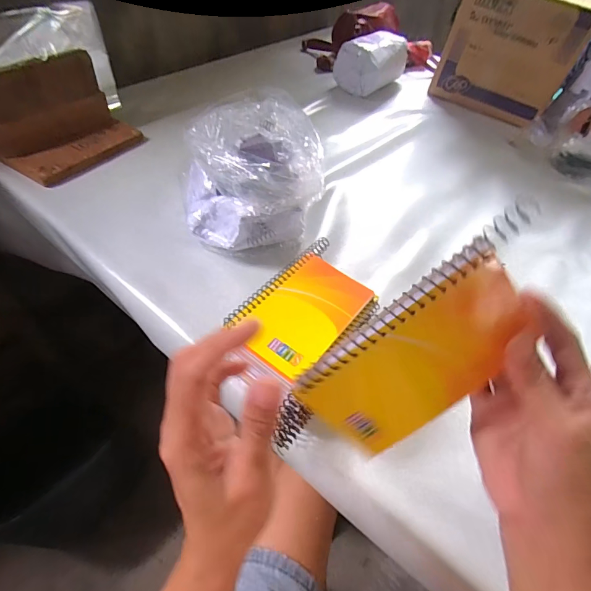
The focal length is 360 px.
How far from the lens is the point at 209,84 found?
0.853 m

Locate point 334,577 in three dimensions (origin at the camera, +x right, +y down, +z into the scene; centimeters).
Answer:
(10.1, 73.0, 94.1)

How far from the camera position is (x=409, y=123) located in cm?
84.6

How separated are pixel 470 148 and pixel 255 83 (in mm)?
522

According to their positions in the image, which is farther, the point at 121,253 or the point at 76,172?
the point at 76,172

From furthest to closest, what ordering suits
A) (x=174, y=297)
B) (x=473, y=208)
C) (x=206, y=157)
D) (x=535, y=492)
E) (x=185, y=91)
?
1. (x=185, y=91)
2. (x=473, y=208)
3. (x=174, y=297)
4. (x=206, y=157)
5. (x=535, y=492)

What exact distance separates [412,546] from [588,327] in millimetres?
382

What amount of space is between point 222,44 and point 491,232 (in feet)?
2.855

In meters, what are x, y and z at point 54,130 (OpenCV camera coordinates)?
(-0.415, -0.284, 0.623)

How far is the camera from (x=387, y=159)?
742 mm

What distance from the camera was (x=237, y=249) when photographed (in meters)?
0.499

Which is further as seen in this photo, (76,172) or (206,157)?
(76,172)

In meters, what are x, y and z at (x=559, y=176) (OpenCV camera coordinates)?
(0.545, -0.246, 0.753)

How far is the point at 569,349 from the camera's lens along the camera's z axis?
0.715ft

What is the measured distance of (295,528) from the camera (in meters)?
0.420

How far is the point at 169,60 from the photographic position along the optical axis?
3.006ft

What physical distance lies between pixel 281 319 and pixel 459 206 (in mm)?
488

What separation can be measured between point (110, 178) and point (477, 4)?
83.4 cm

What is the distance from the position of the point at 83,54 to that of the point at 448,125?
0.756m

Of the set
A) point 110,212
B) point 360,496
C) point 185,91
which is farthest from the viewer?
point 185,91

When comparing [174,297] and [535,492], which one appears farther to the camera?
[174,297]

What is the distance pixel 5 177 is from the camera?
568 millimetres

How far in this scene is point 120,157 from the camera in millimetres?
642
